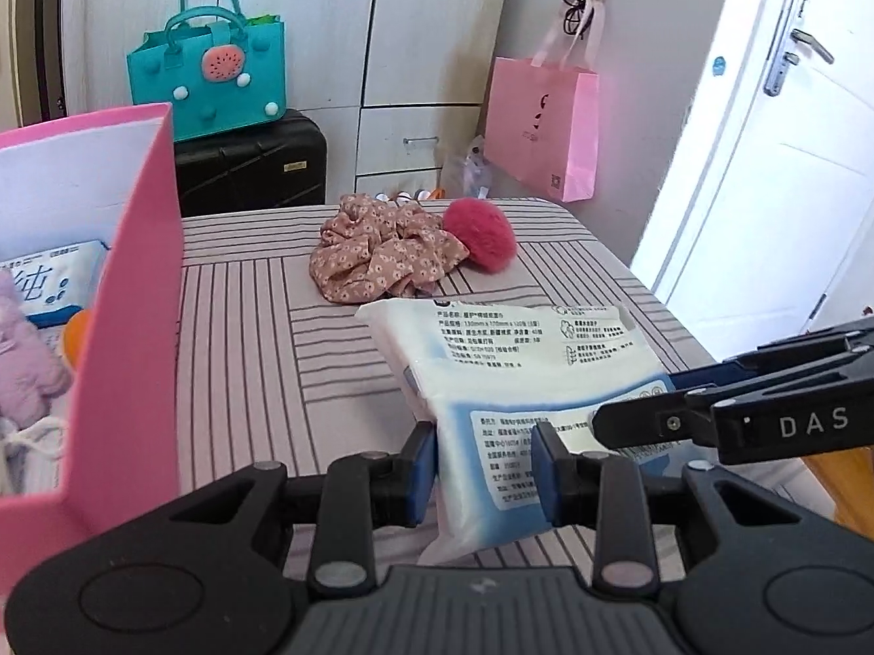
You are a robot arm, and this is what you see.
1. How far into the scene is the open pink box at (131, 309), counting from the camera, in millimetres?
roughly 149 mm
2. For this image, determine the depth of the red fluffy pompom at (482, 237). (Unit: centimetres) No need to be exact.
roughly 35 cm
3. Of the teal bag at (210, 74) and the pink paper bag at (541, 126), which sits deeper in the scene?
the pink paper bag
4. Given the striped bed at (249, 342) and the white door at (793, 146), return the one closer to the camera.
the striped bed
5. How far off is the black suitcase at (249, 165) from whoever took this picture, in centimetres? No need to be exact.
roughly 80 cm
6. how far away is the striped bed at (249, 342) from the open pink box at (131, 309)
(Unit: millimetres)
roughly 116 mm
